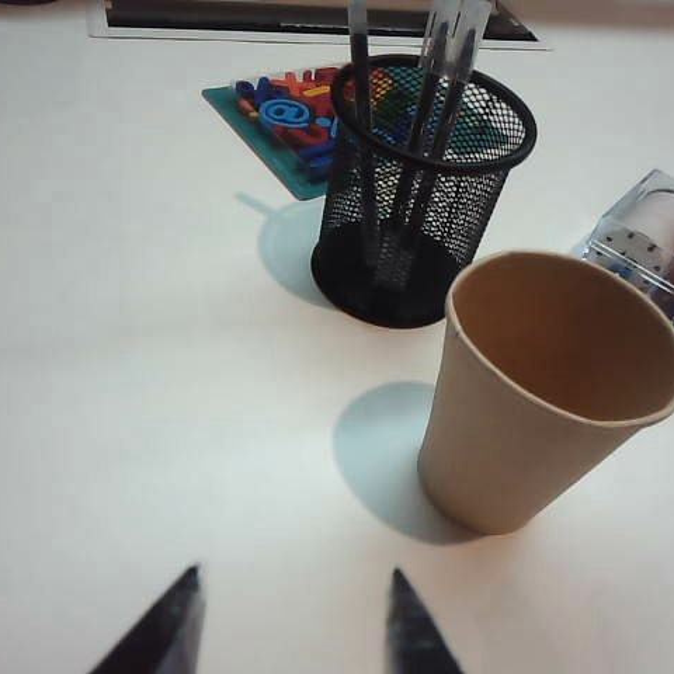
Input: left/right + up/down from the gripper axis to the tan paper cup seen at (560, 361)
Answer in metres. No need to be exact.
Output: 0.09 right, 0.05 down
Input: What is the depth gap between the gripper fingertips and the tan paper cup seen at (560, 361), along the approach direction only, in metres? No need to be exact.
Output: 0.15
